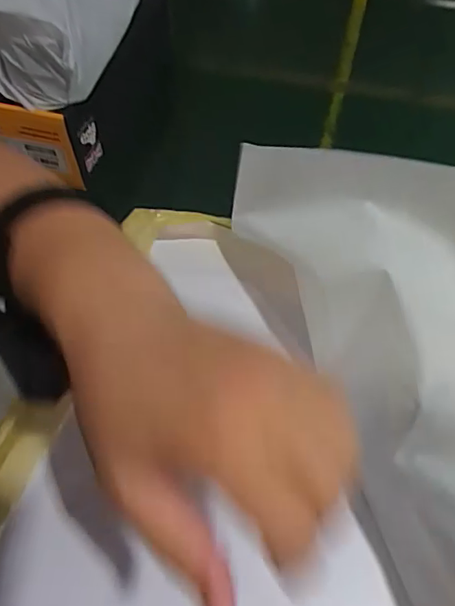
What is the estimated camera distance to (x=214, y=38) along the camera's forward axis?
3.939ft

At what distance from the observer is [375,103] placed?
29.74 inches

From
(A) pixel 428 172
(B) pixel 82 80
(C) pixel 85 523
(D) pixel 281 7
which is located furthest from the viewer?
(D) pixel 281 7

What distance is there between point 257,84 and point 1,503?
26.56 inches

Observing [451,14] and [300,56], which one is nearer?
[451,14]

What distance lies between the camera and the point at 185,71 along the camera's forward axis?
0.82 meters

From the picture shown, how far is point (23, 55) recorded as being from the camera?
20.33 inches

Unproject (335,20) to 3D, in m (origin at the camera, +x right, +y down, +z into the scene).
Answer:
(0.235, -0.620, 1.101)

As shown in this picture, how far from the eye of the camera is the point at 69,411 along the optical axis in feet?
1.26

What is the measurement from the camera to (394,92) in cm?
75.4

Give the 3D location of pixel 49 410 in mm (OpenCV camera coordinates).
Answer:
(-126, 76, 385)

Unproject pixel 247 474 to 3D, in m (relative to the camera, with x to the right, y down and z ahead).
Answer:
(0.007, 0.055, 0.172)

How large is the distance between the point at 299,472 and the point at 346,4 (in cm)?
113.8

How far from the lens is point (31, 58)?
20.45 inches

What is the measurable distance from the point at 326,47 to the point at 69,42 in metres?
0.86

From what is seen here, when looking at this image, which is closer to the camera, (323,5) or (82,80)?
(82,80)

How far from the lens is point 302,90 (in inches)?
30.65

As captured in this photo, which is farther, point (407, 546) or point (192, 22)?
point (192, 22)

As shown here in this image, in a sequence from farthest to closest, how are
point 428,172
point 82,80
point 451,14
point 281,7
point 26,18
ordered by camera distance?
point 281,7, point 451,14, point 82,80, point 26,18, point 428,172

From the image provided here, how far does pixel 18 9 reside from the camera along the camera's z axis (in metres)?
0.48

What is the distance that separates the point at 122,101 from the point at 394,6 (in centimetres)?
58.3

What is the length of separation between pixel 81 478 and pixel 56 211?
19.7cm

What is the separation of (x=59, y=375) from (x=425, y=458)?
19.9cm
